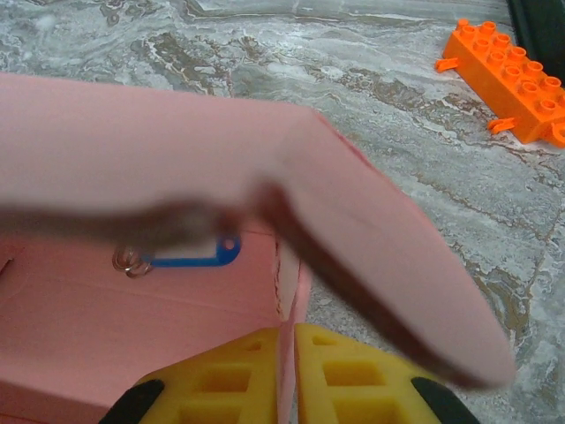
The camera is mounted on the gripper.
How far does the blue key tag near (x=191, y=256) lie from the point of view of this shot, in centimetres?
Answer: That's 17.0 centimetres.
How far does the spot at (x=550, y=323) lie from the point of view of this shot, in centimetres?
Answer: Close to 15.6 centimetres.
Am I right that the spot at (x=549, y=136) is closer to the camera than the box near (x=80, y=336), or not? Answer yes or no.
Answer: no
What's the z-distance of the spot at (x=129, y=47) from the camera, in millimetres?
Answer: It's roughly 270 millimetres from the lens.
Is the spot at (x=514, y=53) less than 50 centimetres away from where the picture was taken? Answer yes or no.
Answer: yes
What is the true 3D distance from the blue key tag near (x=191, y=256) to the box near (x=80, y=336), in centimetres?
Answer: About 5.9 centimetres, straight-line.
